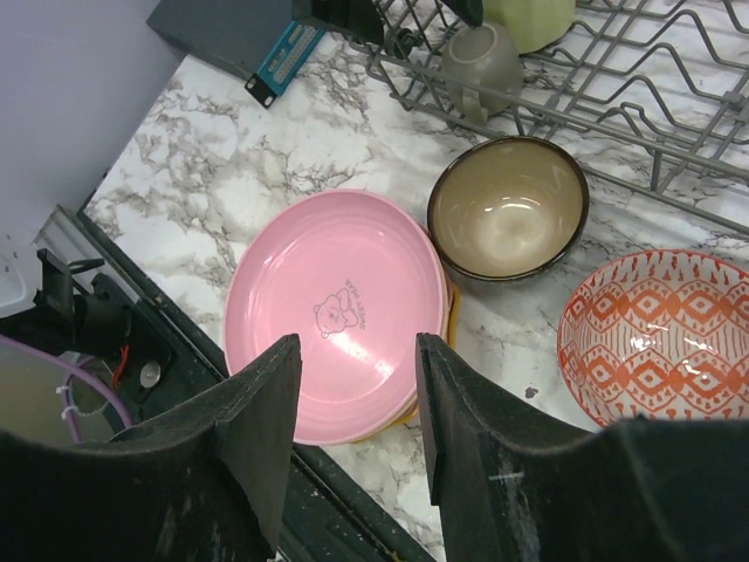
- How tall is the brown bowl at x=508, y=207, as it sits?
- 57 millimetres
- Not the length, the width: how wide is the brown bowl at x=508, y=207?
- 112 millimetres
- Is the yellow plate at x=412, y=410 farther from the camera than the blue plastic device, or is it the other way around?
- The blue plastic device
